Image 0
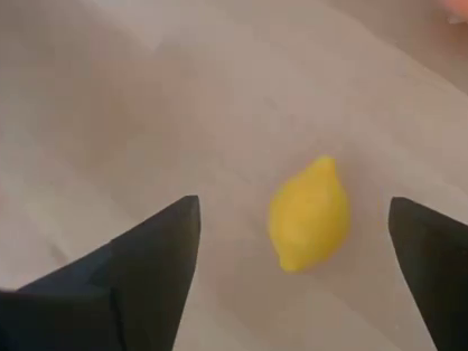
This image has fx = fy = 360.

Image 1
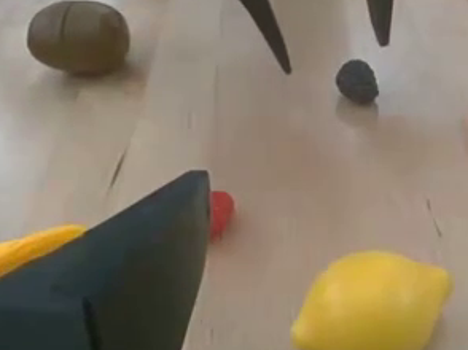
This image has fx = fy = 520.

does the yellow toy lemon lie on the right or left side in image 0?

Right

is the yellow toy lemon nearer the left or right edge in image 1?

Right

